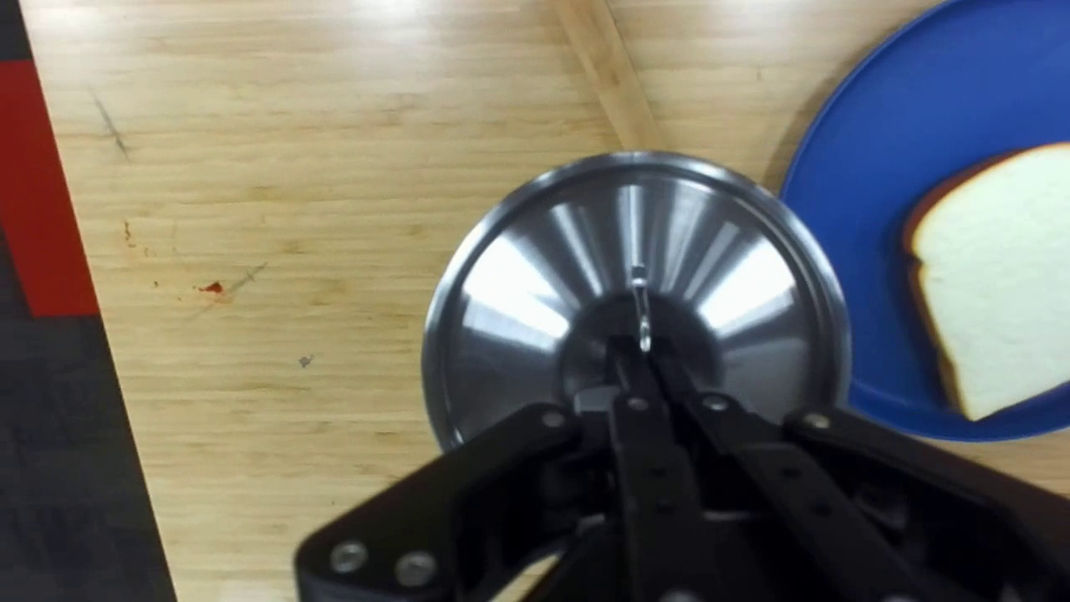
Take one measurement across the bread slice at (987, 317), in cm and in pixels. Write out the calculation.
Actual size ≈ 13.9 cm
Edge pixels: (987, 161), (987, 415)
Size in pixels = 415 - 161 = 254 px
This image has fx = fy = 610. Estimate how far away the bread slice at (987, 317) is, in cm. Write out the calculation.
Depth = focal length × actual size / size in pixels = 610 × 13.9 / 254 = 33.4 cm
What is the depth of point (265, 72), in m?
0.322
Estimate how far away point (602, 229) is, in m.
0.176
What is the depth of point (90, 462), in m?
1.337
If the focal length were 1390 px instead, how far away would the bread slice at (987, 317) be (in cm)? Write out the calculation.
Depth = focal length × actual size / size in pixels = 1390 × 13.9 / 254 = 76.1 cm
